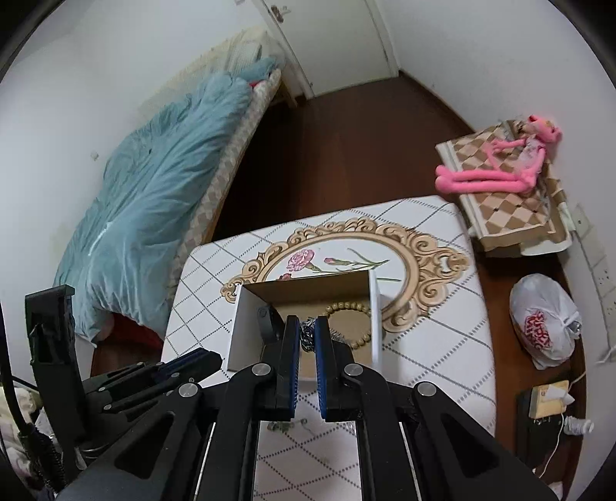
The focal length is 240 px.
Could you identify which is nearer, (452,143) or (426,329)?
(426,329)

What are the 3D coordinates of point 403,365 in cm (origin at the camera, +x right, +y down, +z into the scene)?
(11.6, 12.4, 24.9)

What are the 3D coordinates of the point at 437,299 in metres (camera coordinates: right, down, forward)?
(0.170, 0.048, 0.270)

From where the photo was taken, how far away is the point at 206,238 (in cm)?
64.3

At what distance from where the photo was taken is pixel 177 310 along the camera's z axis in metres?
0.450

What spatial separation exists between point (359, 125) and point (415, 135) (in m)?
0.396

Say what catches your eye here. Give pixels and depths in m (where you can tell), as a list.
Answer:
- silver chain (306, 334)
- blue quilt (154, 200): 0.500 m
- white plastic bag (543, 328)
- pink plush toy (501, 166)

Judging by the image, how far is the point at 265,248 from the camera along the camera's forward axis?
1.423 feet

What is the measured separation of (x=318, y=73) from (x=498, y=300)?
2.190 meters

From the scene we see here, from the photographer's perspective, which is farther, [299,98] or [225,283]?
[299,98]

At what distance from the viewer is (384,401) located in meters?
0.062

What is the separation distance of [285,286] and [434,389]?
0.252m

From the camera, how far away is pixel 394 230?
346 mm

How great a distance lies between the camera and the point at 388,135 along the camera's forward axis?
1.171 meters

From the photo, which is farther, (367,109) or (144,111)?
(144,111)

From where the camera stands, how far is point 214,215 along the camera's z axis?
677 millimetres

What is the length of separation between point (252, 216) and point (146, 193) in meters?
0.726

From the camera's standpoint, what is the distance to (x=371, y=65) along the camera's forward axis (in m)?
1.542
